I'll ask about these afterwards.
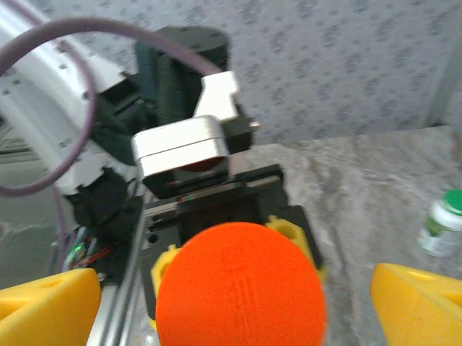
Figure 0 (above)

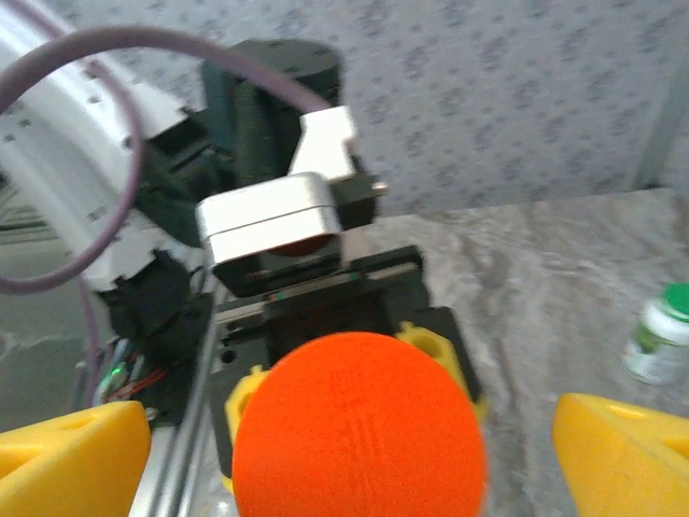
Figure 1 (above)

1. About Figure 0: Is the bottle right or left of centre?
Right
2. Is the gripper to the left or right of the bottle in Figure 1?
Left
